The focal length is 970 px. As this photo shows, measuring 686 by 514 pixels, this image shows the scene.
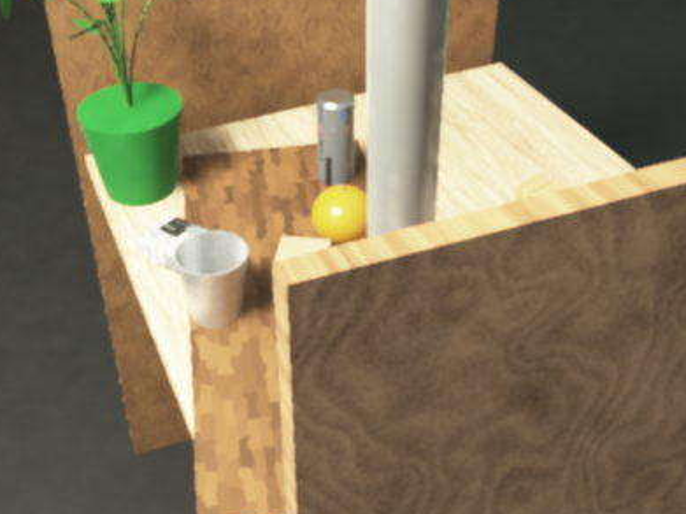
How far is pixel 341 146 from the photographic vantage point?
4.495 ft

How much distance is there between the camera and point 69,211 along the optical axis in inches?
106.29

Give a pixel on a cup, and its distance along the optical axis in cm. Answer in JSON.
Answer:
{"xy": [213, 292], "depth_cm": 112.2}

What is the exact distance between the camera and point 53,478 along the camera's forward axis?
192.9 centimetres

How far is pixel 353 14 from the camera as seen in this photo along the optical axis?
1606 millimetres

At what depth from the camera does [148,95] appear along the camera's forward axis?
1368 mm

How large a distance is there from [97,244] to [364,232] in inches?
23.38

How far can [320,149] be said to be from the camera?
4.541 ft

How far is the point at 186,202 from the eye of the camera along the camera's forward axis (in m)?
1.386

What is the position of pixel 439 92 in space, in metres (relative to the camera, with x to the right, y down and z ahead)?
(0.077, -0.135, 0.818)

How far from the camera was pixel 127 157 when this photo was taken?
1.312 m

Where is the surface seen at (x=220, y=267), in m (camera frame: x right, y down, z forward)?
(-0.152, 0.013, 1.194)

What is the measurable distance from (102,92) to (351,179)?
1.254 feet

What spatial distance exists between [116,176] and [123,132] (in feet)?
0.266

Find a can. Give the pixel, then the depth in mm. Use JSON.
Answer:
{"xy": [335, 137], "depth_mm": 1360}

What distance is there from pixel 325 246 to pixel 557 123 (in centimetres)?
52.3
